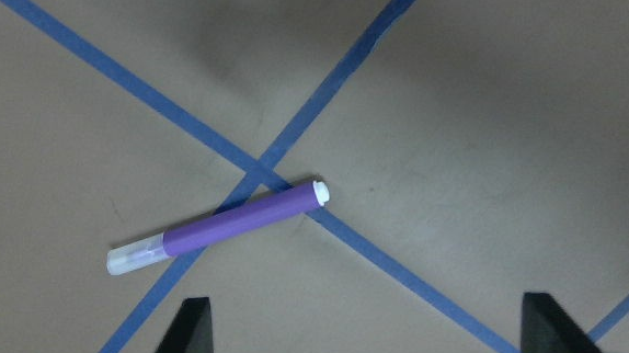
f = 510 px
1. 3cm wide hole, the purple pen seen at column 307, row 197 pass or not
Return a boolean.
True
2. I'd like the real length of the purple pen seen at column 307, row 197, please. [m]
0.137m
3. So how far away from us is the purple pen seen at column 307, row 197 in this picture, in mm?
280mm
